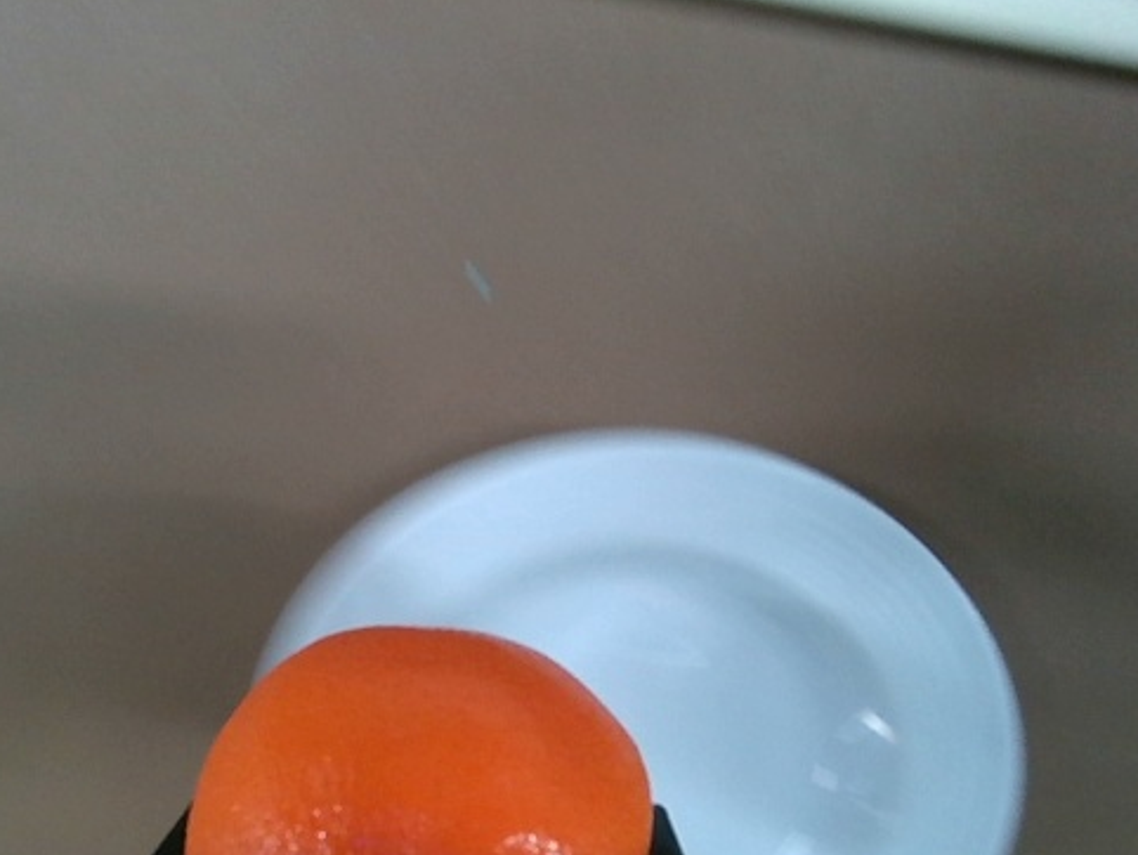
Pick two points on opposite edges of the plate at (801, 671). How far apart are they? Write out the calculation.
Actual span ≈ 20.3 cm
Opposite edges: (396, 496), (1017, 823)
Apparent span = √((1017 − 396)² + (823 − 496)²) = 702 px
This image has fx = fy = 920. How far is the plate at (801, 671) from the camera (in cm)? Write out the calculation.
Distance = focal length × actual span / apparent span = 920 × 20.3 / 702 = 26.6 cm
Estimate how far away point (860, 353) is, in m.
0.252
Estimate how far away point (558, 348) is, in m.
0.256
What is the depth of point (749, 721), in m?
0.274
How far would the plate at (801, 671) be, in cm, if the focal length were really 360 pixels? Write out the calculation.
Distance = focal length × actual span / apparent span = 360 × 20.3 / 702 = 10.4 cm
